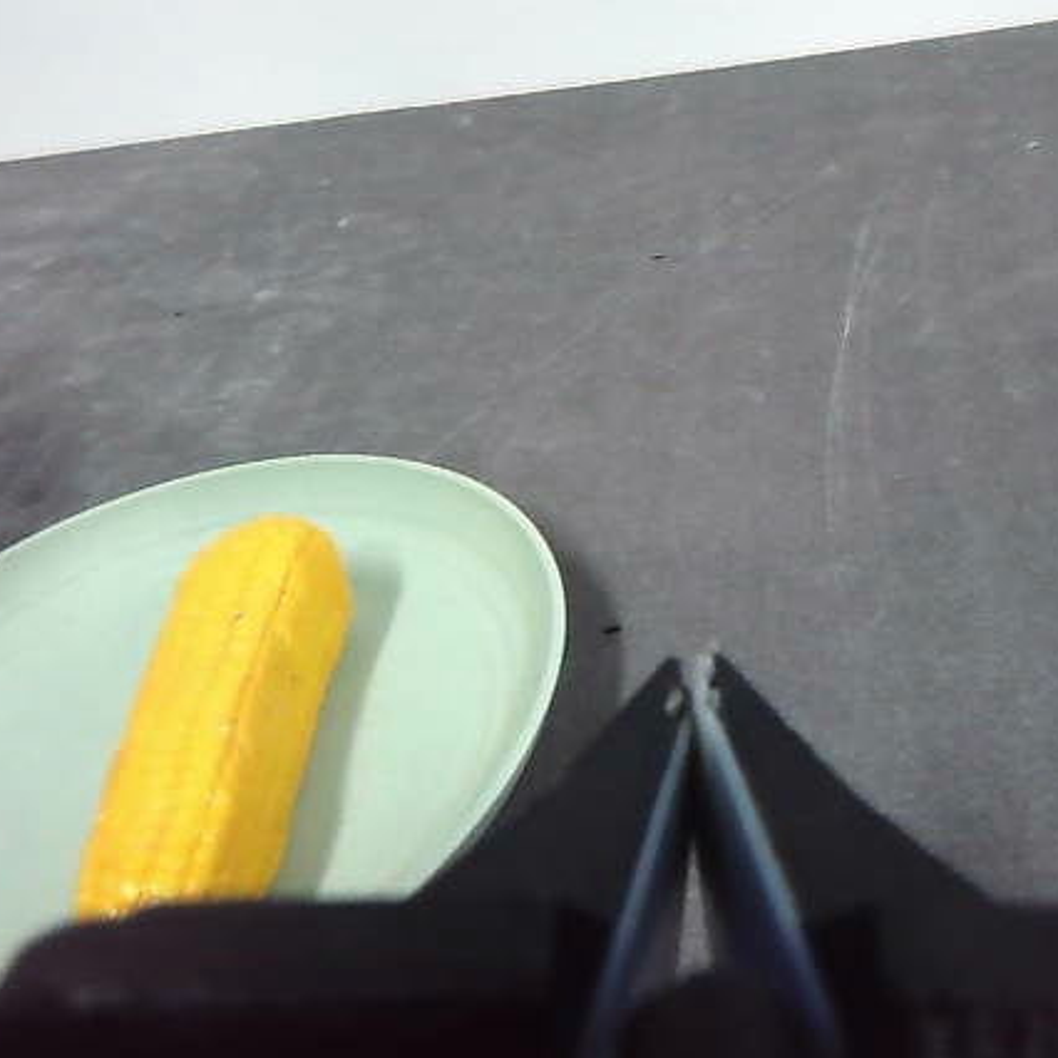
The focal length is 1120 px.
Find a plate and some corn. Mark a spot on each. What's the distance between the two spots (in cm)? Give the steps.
Plate: at (16, 669), depth: about 31.7 cm
Corn: at (204, 783), depth: about 23.2 cm
Difference in the image plane: about 9.1 cm
Depth difference = 31.7 - 23.2 = 8.5 cm
Total distance = sqrt(difference in the image plane^2 + depth difference^2) = sqrt(9.1^2 + 8.5^2) = 12.5 cm
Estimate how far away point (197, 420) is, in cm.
43.6
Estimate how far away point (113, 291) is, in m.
0.55
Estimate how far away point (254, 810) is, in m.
0.24
